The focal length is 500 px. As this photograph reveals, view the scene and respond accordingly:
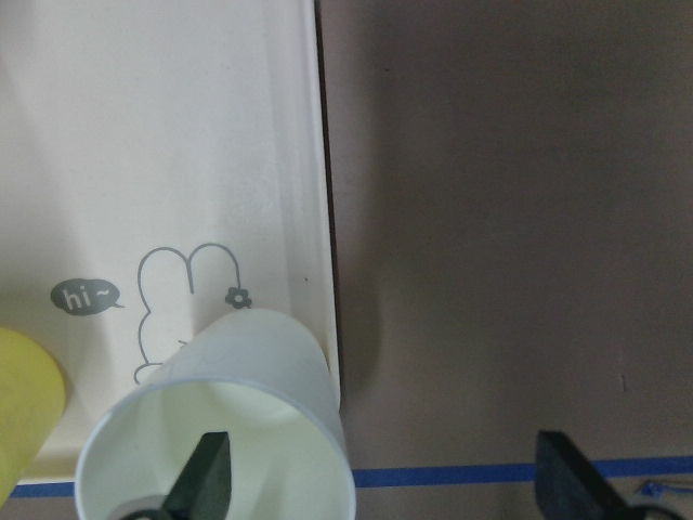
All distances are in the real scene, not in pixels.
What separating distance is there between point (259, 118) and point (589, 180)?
0.134 m

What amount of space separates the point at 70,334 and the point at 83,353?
1.0 cm

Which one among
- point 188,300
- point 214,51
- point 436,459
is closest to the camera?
point 214,51

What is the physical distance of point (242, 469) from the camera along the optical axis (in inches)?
7.82

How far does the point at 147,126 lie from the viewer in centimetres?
19.2

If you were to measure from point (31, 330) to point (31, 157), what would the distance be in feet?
0.240

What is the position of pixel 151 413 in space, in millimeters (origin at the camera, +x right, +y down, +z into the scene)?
(-70, 54, 178)

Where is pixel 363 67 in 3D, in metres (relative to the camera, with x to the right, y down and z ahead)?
(0.005, -0.074, 0.190)

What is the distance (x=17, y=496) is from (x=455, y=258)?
23.3 cm

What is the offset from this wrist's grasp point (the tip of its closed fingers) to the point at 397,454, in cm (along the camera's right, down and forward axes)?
(1.0, 3.2, 7.4)

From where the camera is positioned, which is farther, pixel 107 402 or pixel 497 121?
pixel 107 402

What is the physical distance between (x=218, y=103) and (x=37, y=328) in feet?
0.403

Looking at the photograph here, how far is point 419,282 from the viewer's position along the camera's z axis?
0.213m

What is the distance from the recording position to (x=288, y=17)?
18.2cm

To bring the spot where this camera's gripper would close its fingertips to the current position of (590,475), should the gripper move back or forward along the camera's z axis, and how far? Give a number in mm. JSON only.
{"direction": "back", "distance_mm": 41}

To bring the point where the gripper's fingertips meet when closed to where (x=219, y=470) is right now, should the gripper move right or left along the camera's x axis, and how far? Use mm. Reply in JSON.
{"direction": "left", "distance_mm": 47}

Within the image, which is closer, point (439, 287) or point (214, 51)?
point (214, 51)

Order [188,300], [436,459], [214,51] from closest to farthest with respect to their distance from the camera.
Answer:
[214,51], [188,300], [436,459]

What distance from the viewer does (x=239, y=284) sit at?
209mm

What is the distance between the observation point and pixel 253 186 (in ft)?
0.652

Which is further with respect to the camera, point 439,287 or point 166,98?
point 439,287

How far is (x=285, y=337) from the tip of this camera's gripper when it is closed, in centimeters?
5.1

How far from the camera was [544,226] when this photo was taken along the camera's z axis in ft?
0.681

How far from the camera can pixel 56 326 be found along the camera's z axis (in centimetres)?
21.2

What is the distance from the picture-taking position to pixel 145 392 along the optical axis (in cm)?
13.5

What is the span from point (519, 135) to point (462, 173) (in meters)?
0.026

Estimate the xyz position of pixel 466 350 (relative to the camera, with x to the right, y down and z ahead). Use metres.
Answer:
(0.052, 0.039, 0.221)
